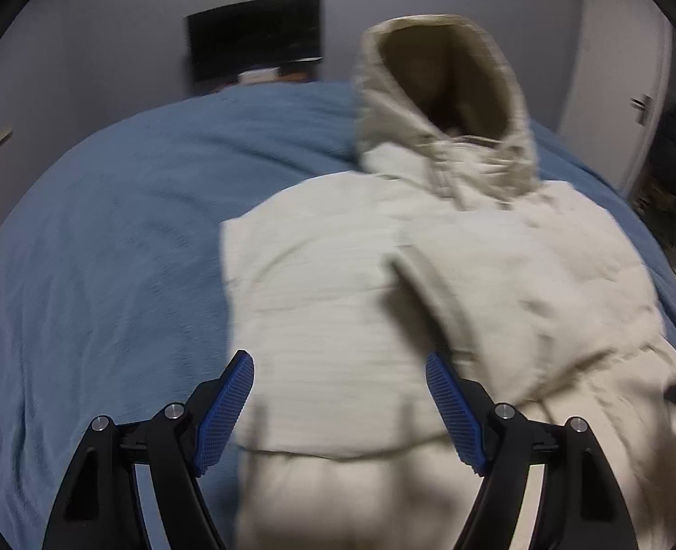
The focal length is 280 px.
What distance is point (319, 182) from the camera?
0.318 metres

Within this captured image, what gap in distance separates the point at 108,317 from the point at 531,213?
506 millimetres

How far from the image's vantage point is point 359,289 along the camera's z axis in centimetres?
20.4

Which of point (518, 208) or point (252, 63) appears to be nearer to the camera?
point (518, 208)

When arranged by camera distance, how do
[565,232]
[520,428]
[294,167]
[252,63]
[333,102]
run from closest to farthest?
[520,428]
[565,232]
[294,167]
[333,102]
[252,63]

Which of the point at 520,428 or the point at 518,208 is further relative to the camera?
the point at 518,208

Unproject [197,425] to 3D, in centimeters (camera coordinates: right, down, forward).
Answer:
(-4.2, 4.4, 6.7)

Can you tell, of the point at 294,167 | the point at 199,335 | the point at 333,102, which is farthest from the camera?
the point at 333,102

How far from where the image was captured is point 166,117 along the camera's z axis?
0.584 meters

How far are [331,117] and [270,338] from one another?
46.9cm

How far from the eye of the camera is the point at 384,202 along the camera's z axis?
11.49 inches

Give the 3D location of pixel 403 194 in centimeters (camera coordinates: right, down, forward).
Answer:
(7.2, -9.0, 29.9)

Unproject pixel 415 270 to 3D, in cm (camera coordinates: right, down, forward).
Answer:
(4.1, -0.3, 14.4)

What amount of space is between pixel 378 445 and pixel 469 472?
0.213 ft

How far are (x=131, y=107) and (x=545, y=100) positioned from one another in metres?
2.953

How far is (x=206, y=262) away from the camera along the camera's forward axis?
0.258 m

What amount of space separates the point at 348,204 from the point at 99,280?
0.992 feet

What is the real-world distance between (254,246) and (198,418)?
0.673 feet

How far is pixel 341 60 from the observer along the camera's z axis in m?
1.264

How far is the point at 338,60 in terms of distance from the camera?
1.265 m

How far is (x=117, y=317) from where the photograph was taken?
0.701 feet

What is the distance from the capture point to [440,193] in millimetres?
303

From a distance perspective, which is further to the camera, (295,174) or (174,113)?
(174,113)
